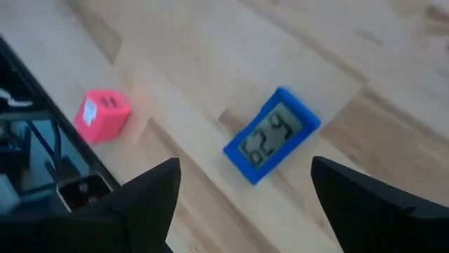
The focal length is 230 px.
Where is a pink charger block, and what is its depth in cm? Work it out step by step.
Position in the image: (105, 109)
Edges: (90, 142), (114, 90)
Span in pixels = √((114 - 90)² + (142 - 90)²) = 57 px
Actual span ≈ 5.5 cm
Depth = focal length × actual span / span in pixels = 230 × 5.5 / 57 = 22.2 cm
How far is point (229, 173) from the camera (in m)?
0.187
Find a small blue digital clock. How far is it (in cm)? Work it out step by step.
Position in the image: (285, 122)
Edges: (238, 167), (302, 103)
Span in pixels = √((302 - 238)² + (167 - 103)²) = 91 px
Actual span ≈ 6.2 cm
Depth = focal length × actual span / span in pixels = 230 × 6.2 / 91 = 15.7 cm
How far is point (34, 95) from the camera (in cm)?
31.0
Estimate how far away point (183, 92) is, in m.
0.196
